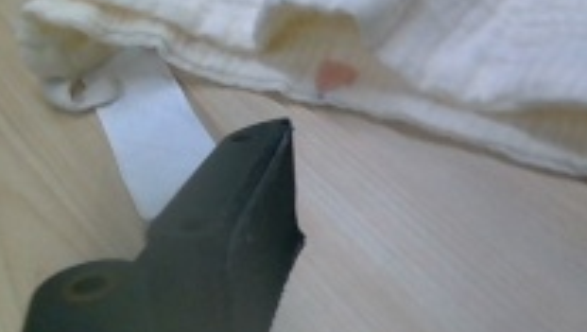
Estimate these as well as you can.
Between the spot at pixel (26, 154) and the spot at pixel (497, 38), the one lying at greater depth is the spot at pixel (26, 154).
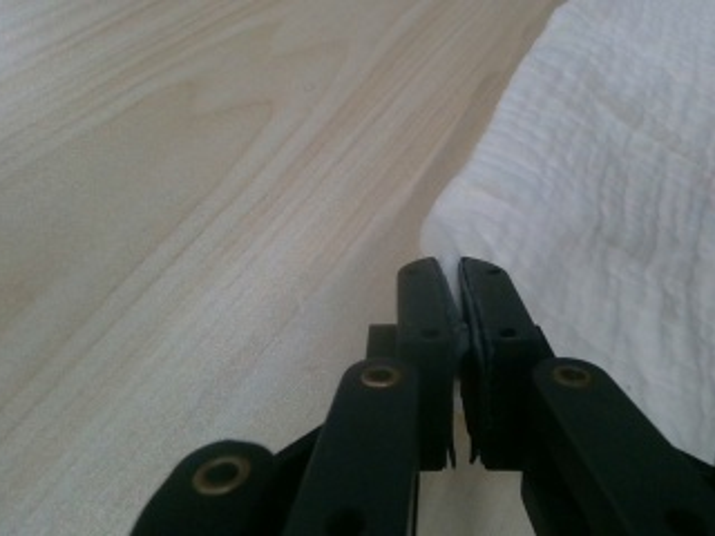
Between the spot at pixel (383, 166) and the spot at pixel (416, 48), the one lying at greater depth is the spot at pixel (416, 48).
